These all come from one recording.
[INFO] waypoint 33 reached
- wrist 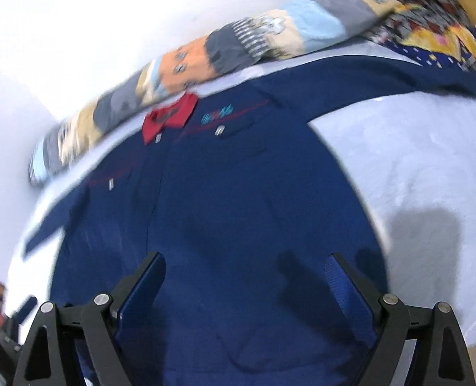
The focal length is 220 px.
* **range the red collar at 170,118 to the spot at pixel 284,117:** 0.30 metres
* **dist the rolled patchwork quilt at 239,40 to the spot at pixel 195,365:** 0.71 metres
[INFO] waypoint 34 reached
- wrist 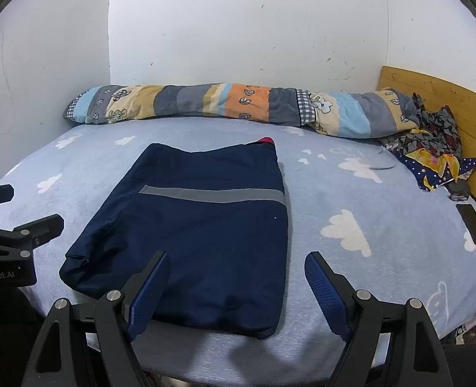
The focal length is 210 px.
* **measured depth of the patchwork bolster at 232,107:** 0.74 metres
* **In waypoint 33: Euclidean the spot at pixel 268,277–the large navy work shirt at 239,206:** 0.09 metres
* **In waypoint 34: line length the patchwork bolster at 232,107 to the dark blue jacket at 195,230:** 0.63 metres
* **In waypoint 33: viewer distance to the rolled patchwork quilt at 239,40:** 0.52 metres
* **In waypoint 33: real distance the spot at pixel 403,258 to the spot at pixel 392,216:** 0.05 metres
